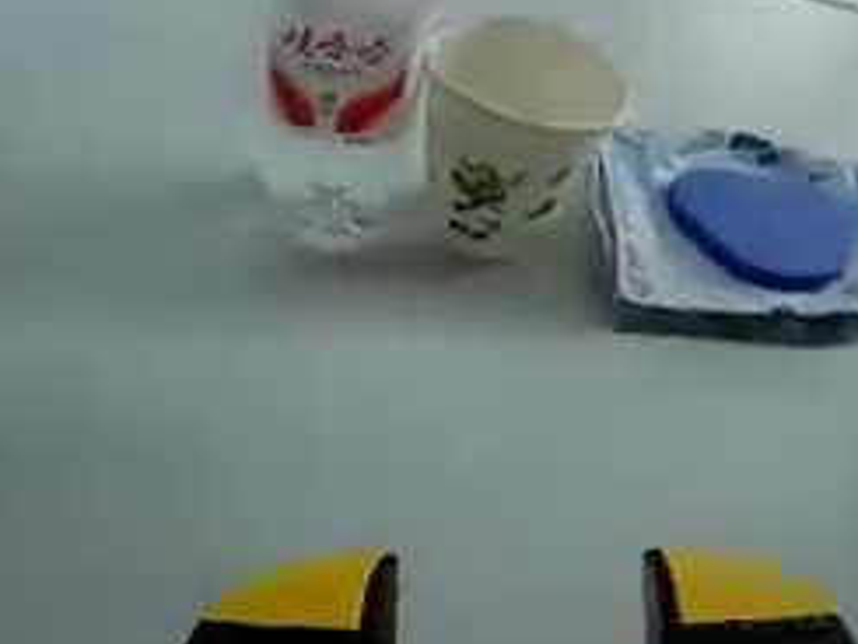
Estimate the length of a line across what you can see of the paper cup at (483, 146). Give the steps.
Physical span ≈ 8.5 cm
Edge pixels: (441, 211), (562, 30)
Span in pixels = √((562 − 441)² + (211 − 30)²) = 218 px
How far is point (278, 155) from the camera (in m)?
0.251
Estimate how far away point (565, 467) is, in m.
0.247
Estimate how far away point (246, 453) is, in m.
0.219
